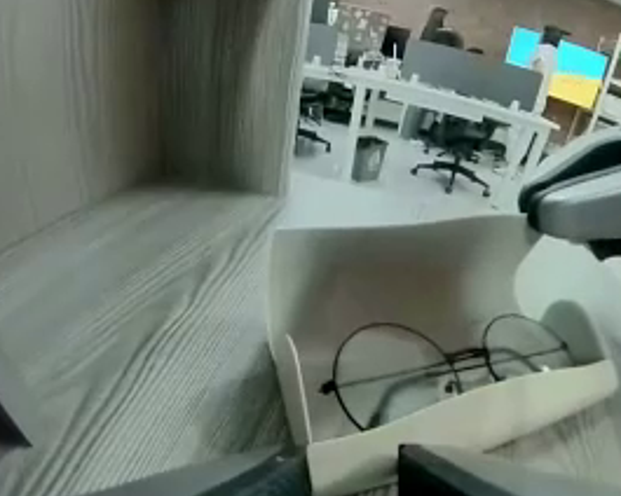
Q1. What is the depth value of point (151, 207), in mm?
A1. 273 mm

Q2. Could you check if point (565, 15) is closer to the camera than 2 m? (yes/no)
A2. no

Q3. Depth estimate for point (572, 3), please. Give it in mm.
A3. 3405 mm

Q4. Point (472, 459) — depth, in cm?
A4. 8.6 cm

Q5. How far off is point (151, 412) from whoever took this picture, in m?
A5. 0.126 m

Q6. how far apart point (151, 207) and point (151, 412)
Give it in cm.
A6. 18.7 cm

